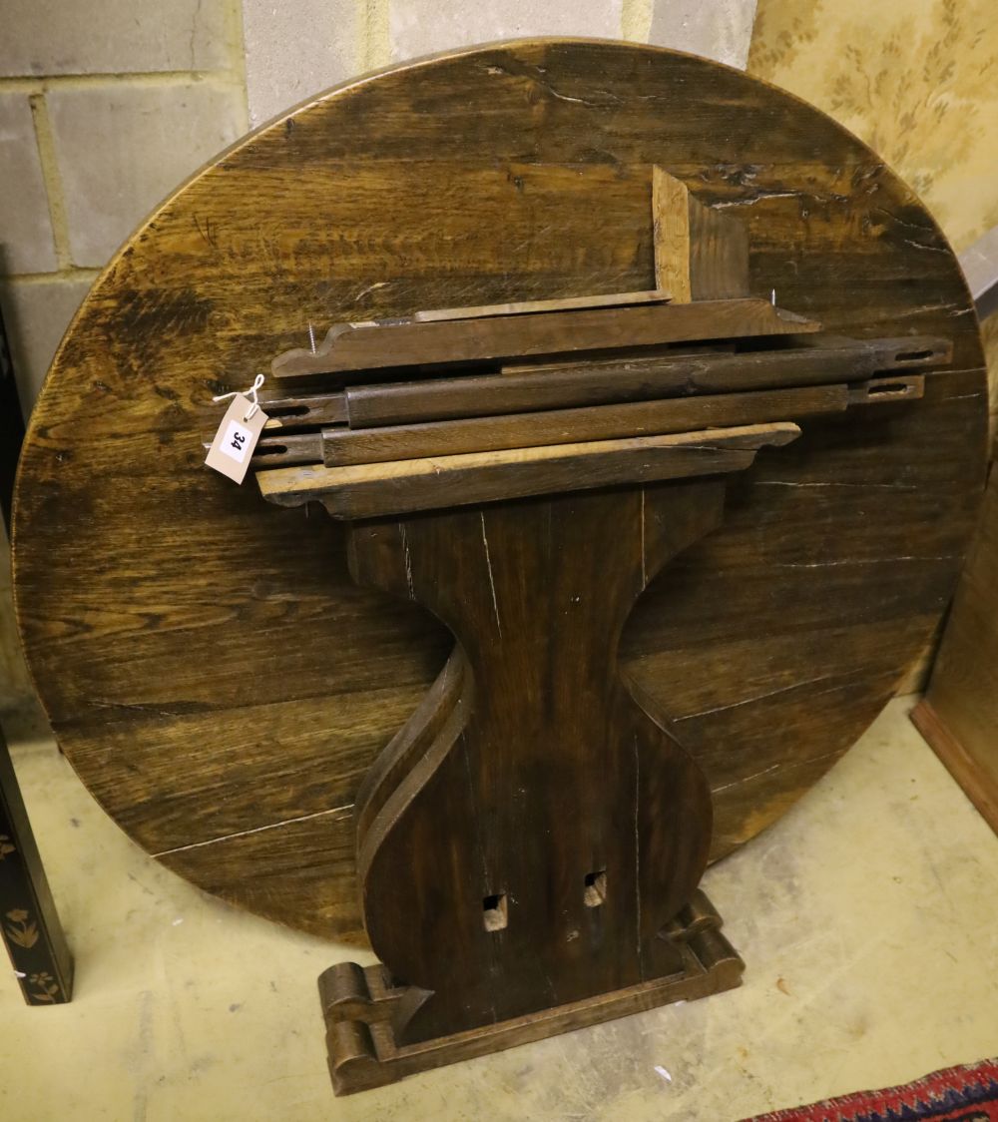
### please estimate depth for the wooden plank at column 636, row 381
(Unit: m) No need to be exact.
about 1.5 m

### what's the real distance the carved pedestal support at column 392, row 1062 to the wooden plank at column 636, row 381
(Unit: m) No need to be exact.
about 0.9 m

### Please compute the straight-line distance between the auction lot tag at column 237, row 439 and the surface at column 567, row 341. (Unit: m) No need to be exact.
about 0.3 m

### Compare the carved pedestal support at column 392, row 1062 with the auction lot tag: which one is closer to the camera?
the auction lot tag

### Tell me how far into the scene the surface at column 567, row 341 sits, measured from the camera. (Unit: m) No need to be exact.
about 1.5 m

